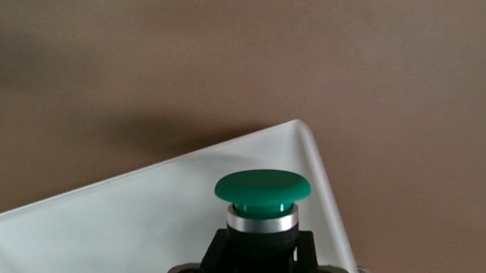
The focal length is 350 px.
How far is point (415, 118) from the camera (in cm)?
32.6
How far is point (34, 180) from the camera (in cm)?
33.5
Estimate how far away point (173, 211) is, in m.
0.263
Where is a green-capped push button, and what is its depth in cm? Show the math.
Pixel: (262, 193)
Edge pixels: (215, 193), (308, 193)
Apparent size = 308 - 215 = 93 px
Actual size ~ 4.0 cm
Depth = focal length * actual size / apparent size = 350 * 4.0 / 93 = 15.1 cm
